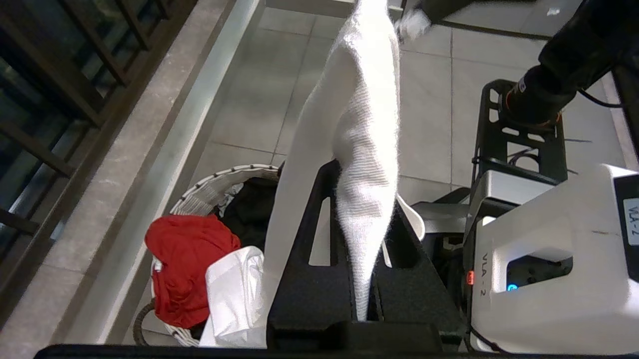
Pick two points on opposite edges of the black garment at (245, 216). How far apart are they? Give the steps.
True size ≈ 13.5 cm
Endpoints: (240, 242), (254, 177)
Size in the image = √((254 − 240)² + (242 − 177)²) = 66 px
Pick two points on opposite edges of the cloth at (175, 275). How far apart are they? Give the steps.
True size ≈ 19.2 cm
Endpoints: (157, 316), (203, 217)
Size in the image = √((203 − 157)² + (316 − 217)²) = 109 px
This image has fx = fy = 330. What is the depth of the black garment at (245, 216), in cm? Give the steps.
Distance = focal length × true size ÷ size in the image = 330 × 13.5 ÷ 66 = 67.5 cm
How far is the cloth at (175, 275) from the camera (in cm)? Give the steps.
Distance = focal length × true size ÷ size in the image = 330 × 19.2 ÷ 109 = 58.1 cm
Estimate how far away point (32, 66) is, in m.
0.596
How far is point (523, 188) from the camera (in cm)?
53.7
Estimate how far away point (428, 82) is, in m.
1.289
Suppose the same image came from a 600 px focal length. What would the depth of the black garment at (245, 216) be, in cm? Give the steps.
Distance = focal length × true size ÷ size in the image = 600 × 13.5 ÷ 66 = 122.7 cm
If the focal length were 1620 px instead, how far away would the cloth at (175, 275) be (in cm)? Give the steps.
Distance = focal length × true size ÷ size in the image = 1620 × 19.2 ÷ 109 = 285.4 cm
